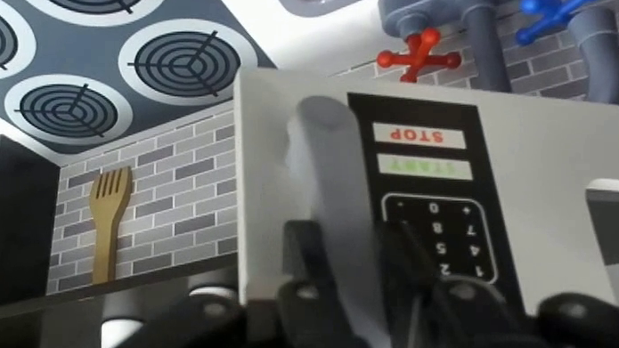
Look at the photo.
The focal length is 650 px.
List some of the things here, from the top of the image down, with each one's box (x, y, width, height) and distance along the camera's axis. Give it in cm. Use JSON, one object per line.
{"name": "red faucet handle", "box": [377, 28, 85, 56], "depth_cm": 45.9}
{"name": "wooden fork", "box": [88, 166, 44, 118], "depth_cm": 64.6}

